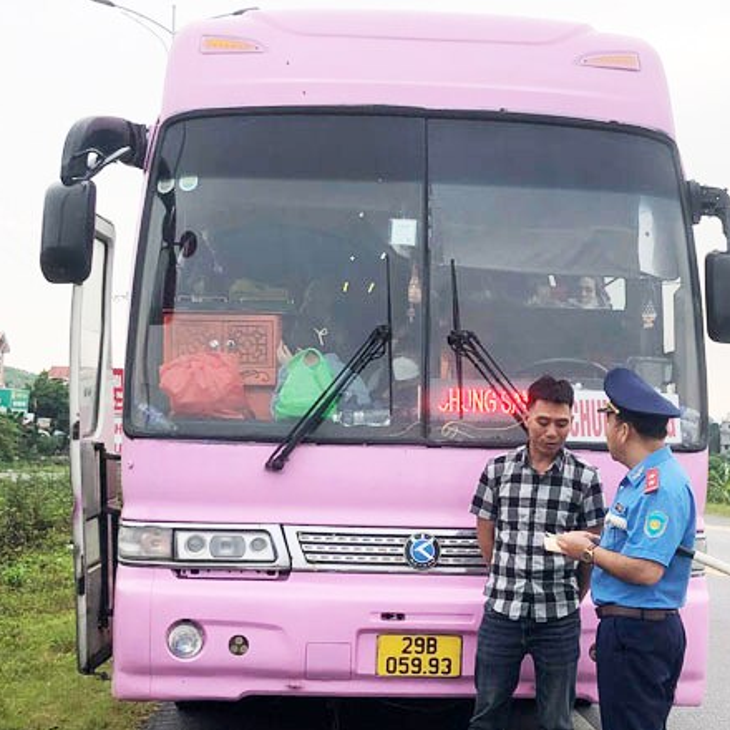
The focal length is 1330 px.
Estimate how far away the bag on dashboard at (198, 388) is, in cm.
539.1
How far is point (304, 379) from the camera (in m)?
5.379
